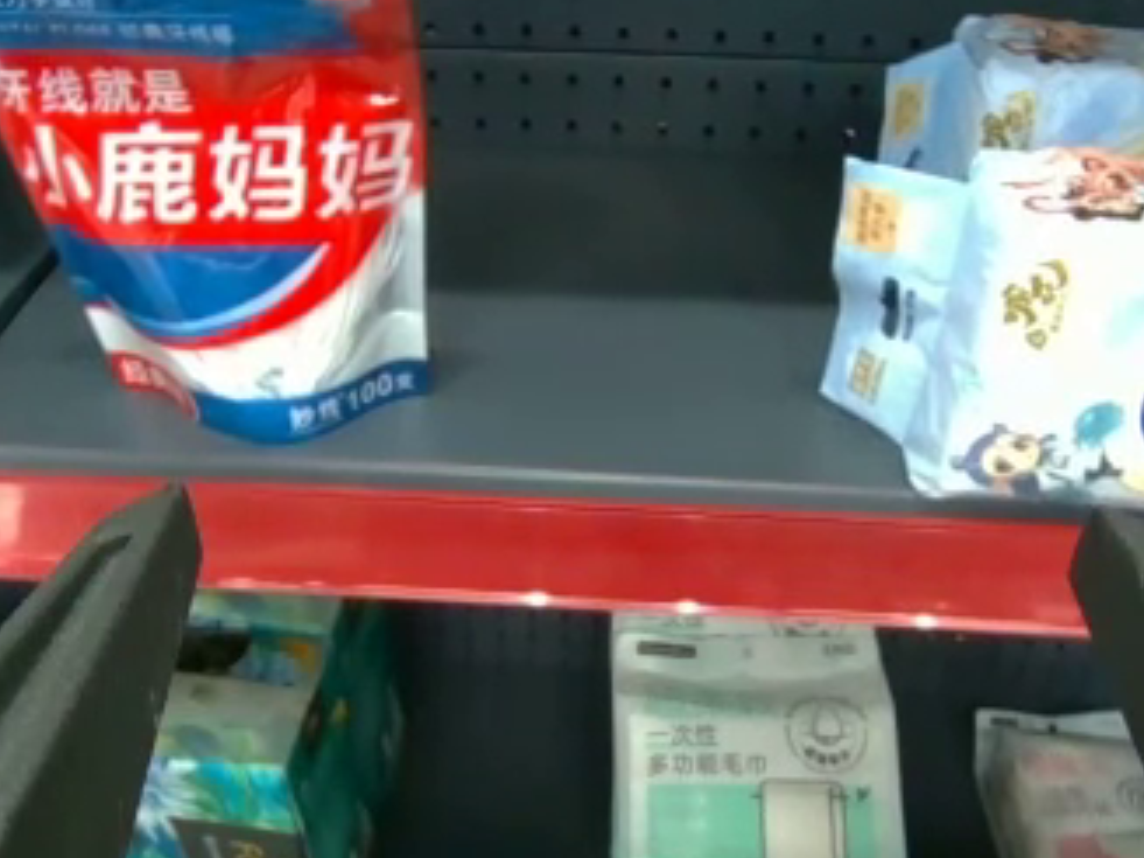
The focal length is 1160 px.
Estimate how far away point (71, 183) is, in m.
0.361
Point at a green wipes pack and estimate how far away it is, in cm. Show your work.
Location: (757, 765)
Edges: (616, 824), (899, 818)
Apparent span = √((899 − 616)² + (824 − 818)²) = 283 px
True span ≈ 16.0 cm
Distance from the camera = focal length × true span / apparent span = 1160 × 16.0 / 283 = 65.6 cm
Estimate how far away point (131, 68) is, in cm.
34.3
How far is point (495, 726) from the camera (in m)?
0.787
